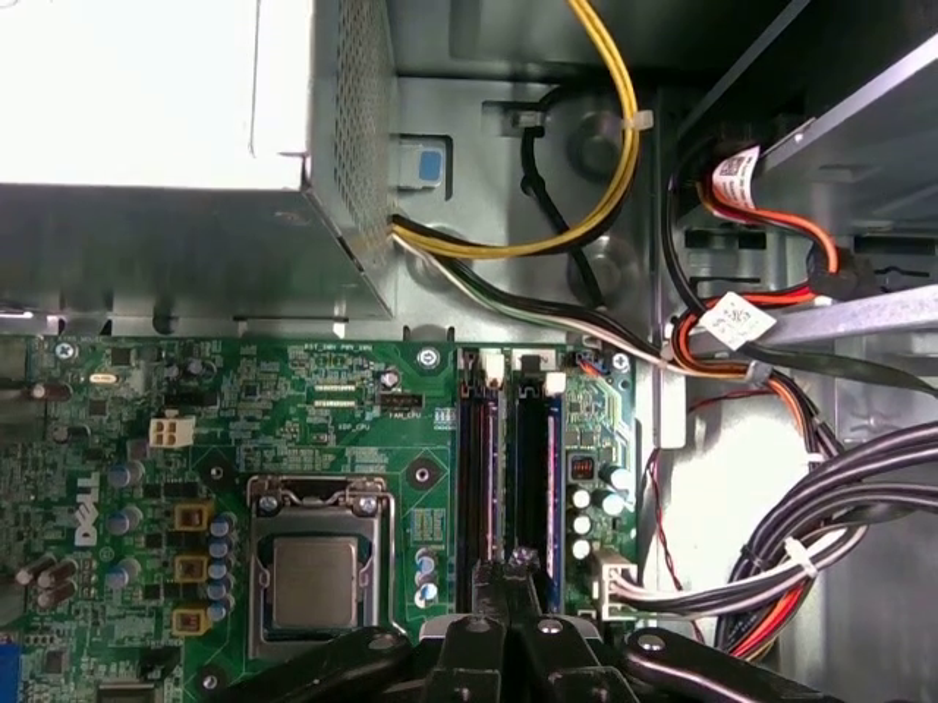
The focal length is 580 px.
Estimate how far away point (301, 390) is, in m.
0.215
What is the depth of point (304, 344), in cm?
21.7
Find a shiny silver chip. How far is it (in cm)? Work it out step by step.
Location: (317, 582)
Endpoints: (315, 536), (315, 631)
Apparent size = 631 - 536 = 95 px
Real size ~ 3.4 cm
Depth = focal length * real size / apparent size = 580 * 3.4 / 95 = 20.8 cm
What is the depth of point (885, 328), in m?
0.112
